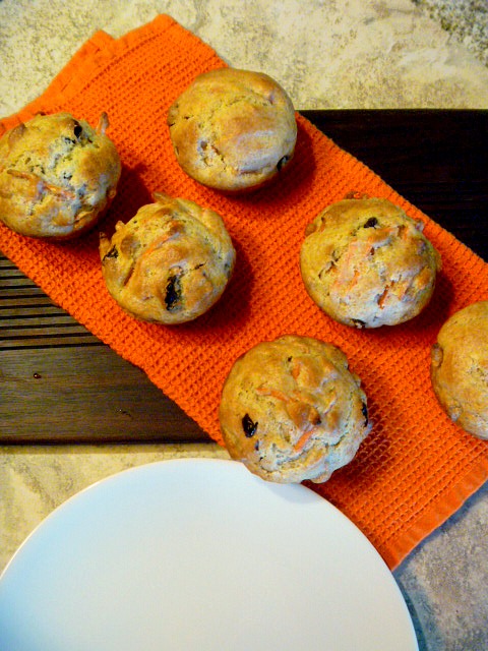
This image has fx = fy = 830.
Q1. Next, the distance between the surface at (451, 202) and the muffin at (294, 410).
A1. 0.164 metres

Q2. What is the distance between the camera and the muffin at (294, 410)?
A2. 0.396 metres

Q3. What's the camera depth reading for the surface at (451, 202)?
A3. 0.474 metres

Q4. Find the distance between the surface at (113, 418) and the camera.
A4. 0.451 metres

